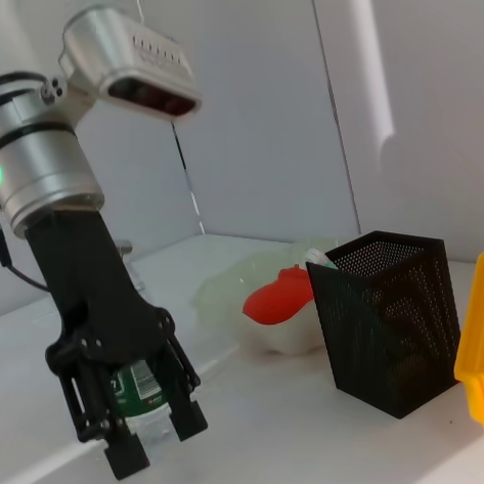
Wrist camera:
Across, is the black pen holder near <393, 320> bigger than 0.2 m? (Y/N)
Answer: N
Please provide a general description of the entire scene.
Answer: A silver and black robotic arm with a two-fingered gripper reaches down over a white surface enclosed by pale panels. A black container stands to the right, near a red object and a pale green dish-like item. Part of a yellow object is visible at the right edge, and a green object with a label can be seen behind the gripper.
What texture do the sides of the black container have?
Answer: A fine, perforated mesh
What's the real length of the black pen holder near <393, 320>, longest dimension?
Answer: Somewhere around 0.138 m.
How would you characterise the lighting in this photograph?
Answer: The scene is brightly lit, with strong light streaks and visible shadows on the white surfaces.
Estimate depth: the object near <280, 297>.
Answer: Roughly 0.565 m from the viewpoint.
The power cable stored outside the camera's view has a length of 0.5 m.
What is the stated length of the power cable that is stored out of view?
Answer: The power cable is stated to be 0.5 m long.
